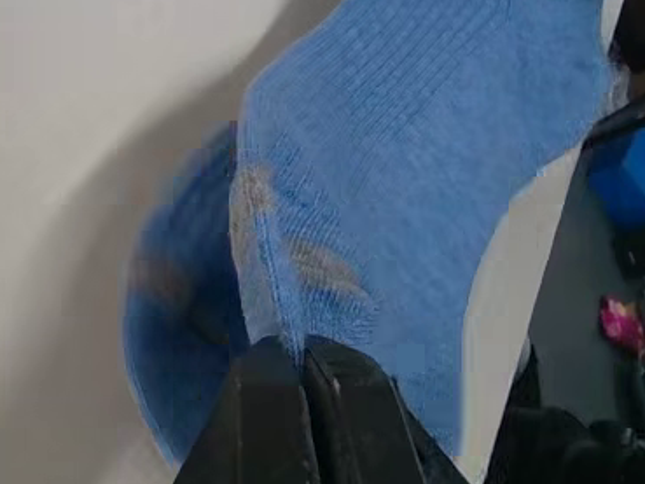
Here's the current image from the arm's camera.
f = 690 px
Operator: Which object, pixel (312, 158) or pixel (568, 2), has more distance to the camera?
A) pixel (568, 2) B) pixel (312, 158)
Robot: A)
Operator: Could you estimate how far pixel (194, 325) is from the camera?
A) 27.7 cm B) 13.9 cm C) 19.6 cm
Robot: B)
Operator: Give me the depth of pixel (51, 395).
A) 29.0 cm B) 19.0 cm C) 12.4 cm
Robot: C)
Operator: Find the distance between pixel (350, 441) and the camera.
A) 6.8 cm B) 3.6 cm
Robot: A)
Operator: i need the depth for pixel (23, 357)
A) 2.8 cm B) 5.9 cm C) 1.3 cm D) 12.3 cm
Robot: D)
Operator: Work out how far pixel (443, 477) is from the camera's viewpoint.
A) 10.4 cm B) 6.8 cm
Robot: B)
